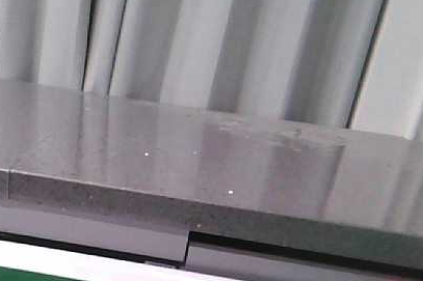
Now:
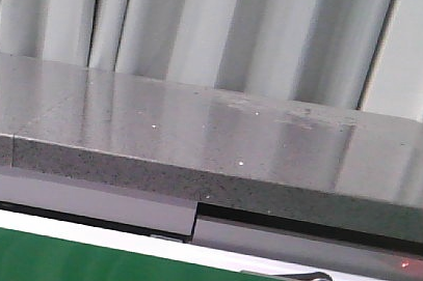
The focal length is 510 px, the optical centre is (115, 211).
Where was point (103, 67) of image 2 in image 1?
[97, 91]
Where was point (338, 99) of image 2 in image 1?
[328, 116]
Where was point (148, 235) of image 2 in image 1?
[142, 262]
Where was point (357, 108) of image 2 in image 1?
[346, 126]
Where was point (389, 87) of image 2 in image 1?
[377, 106]
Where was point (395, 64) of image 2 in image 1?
[383, 83]
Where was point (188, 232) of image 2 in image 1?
[181, 259]
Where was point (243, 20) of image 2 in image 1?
[233, 43]
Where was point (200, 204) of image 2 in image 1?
[191, 233]
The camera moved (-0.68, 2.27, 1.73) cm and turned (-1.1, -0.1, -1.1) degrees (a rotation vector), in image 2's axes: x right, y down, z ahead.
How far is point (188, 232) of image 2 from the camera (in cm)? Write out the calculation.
Match in image 1: (181, 259)
Lens distortion: small
With the camera's turn undone = (181, 259) rotated by (1.1, 0.1, 1.1) degrees = (181, 250)
Shift in y = 250 - 232 = 18 px
Pixels from centre = 250 - 211 = 39 px
Depth = (focal length * move down - pixels from centre * move ahead) / shift = (510 * 2.27 - 39 * 1.73) / 18 = (1157.7 - 67.47) / 18 = 1090.23 / 18 = 60.6 cm
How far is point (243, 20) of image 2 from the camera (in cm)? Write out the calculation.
Match in image 1: (233, 43)
Lens distortion: small
With the camera's turn undone = (233, 43) rotated by (1.1, 0.1, 1.1) degrees = (238, 34)
Shift in y = 34 - 20 = 14 px
Pixels from centre = 34 - 211 = -177 px
Depth = (focal length * move down - pixels from centre * move ahead) / shift = (510 * 2.27 - (-177) * 1.73) / 14 = (1157.7 - (-306.21)) / 14 = 1463.91 / 14 = 104.6 cm
